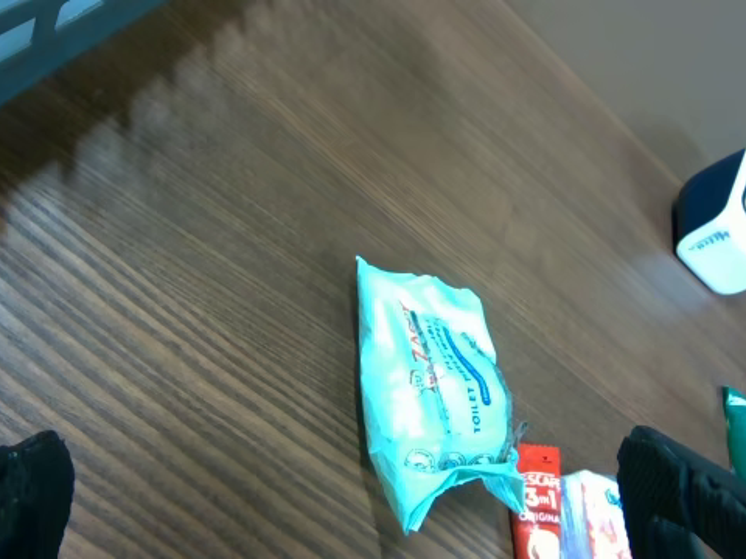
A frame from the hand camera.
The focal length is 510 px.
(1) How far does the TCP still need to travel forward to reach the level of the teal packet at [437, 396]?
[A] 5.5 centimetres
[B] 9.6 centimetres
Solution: [B]
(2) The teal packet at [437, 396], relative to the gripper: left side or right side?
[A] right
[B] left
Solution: [A]
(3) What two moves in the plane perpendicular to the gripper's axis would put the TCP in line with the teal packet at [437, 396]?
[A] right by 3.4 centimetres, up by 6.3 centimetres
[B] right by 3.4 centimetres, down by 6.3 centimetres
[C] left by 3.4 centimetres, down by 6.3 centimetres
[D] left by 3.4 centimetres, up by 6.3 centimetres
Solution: [B]
